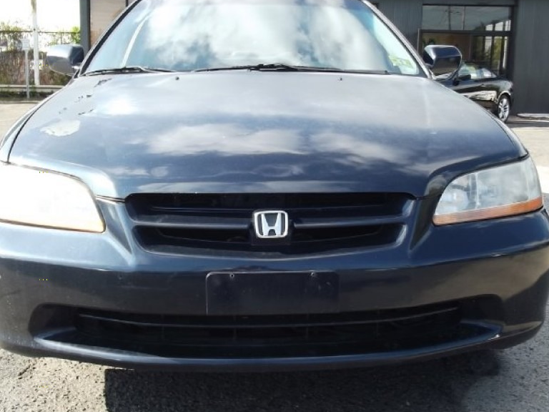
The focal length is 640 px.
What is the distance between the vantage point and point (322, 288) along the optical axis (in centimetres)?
180

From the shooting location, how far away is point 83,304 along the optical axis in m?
1.84

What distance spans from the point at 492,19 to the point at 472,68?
10.8 ft

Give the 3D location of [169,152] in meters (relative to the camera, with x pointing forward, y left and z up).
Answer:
(1.98, 0.33, 0.17)

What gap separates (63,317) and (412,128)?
4.23 ft

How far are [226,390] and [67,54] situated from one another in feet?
7.40

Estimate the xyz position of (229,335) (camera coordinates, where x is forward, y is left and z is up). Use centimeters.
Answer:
(189, 13, -38)

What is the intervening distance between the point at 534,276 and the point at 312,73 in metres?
1.32

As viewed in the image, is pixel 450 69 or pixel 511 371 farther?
pixel 450 69

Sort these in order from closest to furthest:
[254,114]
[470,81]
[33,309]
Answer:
[33,309] < [254,114] < [470,81]

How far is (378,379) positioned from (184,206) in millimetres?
1092

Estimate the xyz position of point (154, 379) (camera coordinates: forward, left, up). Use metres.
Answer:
(2.44, 0.46, -0.66)

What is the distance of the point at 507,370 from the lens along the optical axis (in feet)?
8.32

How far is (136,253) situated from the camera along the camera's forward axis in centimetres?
181

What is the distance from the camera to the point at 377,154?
79.1 inches

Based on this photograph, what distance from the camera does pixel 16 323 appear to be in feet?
6.32

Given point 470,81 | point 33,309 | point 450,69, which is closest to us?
point 33,309

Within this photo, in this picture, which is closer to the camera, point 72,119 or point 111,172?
point 111,172

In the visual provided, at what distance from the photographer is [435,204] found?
1.94 m

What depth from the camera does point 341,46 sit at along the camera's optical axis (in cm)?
314

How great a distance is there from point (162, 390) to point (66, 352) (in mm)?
571

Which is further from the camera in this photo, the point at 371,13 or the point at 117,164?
the point at 371,13

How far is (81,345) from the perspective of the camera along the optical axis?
6.15ft
